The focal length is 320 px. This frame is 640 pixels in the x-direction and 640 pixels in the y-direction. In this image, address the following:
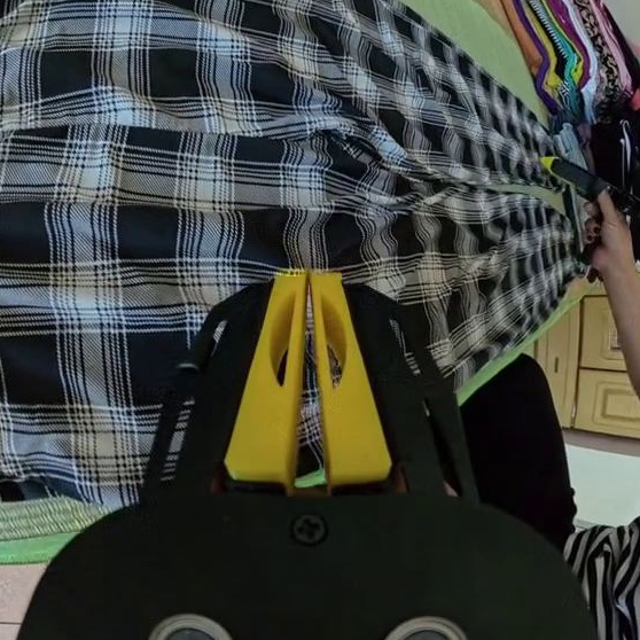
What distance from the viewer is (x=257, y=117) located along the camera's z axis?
6.38 inches

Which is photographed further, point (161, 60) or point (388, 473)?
point (161, 60)

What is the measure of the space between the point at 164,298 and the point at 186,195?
0.175 feet

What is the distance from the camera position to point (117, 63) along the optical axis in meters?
0.11

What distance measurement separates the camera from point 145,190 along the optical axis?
0.13 m

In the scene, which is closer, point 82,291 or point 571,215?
point 82,291

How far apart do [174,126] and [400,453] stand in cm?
17.3

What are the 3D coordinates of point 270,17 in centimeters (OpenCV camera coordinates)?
(-3.4, -20.9, 16.0)

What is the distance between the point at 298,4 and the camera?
0.17 meters

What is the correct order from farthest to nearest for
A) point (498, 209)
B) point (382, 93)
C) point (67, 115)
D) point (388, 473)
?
point (498, 209), point (382, 93), point (67, 115), point (388, 473)

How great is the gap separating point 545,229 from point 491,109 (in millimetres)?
216

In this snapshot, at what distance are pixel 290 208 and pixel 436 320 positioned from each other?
146 mm

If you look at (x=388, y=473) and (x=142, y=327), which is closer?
(x=388, y=473)

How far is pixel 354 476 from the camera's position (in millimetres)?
65

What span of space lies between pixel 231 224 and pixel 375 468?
0.14 metres

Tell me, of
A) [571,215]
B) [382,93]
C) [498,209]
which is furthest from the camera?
[571,215]

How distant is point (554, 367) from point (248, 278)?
170.2 centimetres

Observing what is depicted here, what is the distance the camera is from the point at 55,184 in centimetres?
10.8

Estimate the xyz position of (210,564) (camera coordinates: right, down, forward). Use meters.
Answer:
(-0.018, 0.042, 0.044)

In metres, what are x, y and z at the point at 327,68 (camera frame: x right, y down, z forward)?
(0.007, -0.182, 0.189)

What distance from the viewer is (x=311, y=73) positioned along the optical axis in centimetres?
18.4

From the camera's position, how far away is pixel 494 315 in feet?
1.00

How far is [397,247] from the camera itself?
0.23m
